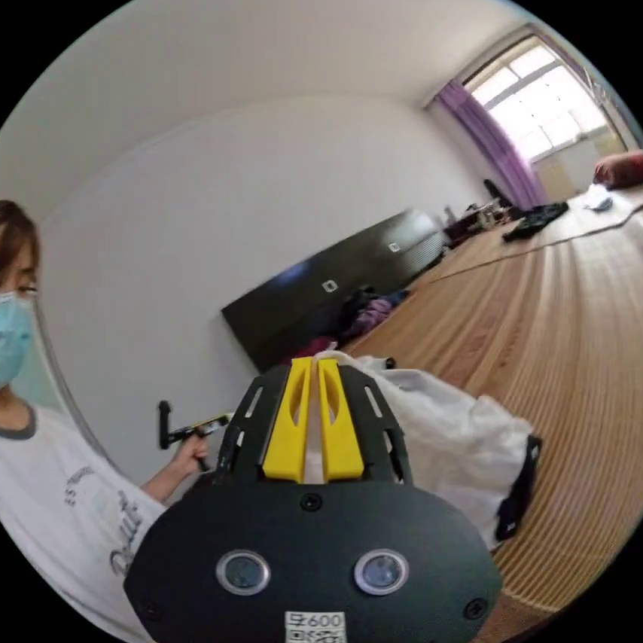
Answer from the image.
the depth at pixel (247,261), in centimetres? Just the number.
229.2
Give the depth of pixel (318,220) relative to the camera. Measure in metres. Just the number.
2.574
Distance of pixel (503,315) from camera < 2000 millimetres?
yes
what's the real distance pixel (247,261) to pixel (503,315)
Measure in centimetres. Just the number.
233.9
